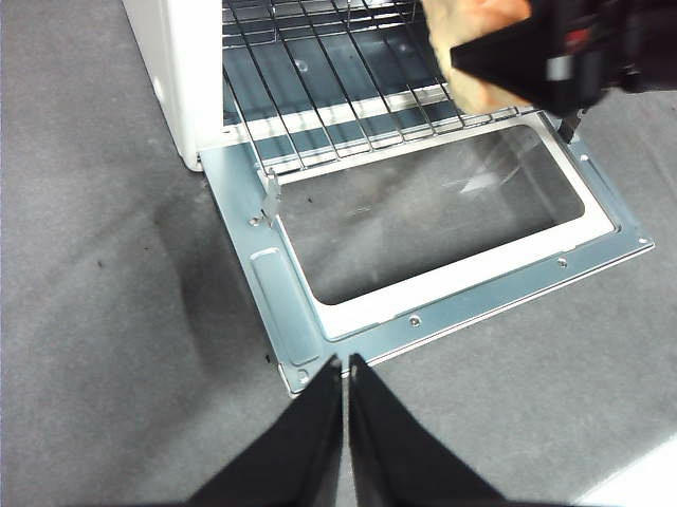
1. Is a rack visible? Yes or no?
Yes
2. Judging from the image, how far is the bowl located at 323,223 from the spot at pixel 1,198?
I don't see a bowl.
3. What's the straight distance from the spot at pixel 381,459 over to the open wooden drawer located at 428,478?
I can't tell, because I don't see any open wooden drawer.
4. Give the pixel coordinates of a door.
443,306
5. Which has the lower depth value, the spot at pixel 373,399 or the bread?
Pretty sure it's the spot at pixel 373,399.
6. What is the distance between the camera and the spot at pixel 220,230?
Roughly 0.333 m.
